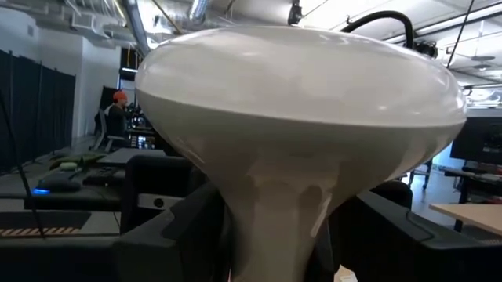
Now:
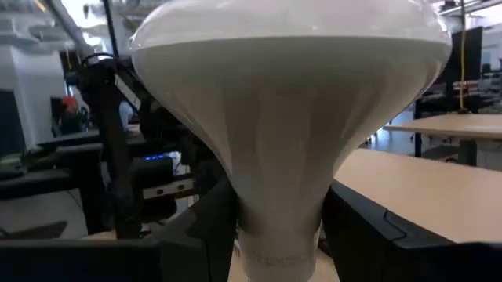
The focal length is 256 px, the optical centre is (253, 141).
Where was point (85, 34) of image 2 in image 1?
[148, 39]
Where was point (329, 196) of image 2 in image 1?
on the gripper
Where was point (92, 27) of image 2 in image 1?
[156, 34]
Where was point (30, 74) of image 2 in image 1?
[93, 65]
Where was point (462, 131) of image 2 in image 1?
out of view
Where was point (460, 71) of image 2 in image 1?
out of view
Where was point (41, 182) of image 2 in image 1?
[91, 200]
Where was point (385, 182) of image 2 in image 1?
out of view
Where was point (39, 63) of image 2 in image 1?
[103, 56]
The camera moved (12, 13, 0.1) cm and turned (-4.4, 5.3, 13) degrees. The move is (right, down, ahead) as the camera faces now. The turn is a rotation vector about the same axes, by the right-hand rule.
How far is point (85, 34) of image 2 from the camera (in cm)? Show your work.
In image 1: (148, 39)
Lens distortion: small
Corrected for the turn = (148, 39) rotated by (4.4, -5.3, -13) degrees = (91, 42)
Parallax in y = 42 − 34 = 8 px, too small to triangulate
Depth ≈ 438.8 cm
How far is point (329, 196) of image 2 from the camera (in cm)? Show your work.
In image 1: it moves with the camera, so can't triangulate
Depth ≈ 9.1 cm
